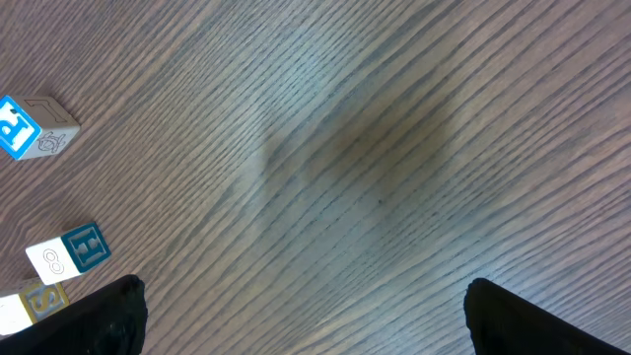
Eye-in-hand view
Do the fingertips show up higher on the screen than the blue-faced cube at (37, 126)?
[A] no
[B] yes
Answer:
[A] no
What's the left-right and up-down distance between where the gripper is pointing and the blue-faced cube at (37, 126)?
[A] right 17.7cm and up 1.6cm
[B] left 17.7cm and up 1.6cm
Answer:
[B] left 17.7cm and up 1.6cm
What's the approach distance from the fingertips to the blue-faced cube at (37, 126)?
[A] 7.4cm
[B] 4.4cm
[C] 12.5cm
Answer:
[C] 12.5cm
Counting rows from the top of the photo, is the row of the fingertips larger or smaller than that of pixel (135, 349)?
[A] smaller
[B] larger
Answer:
[A] smaller
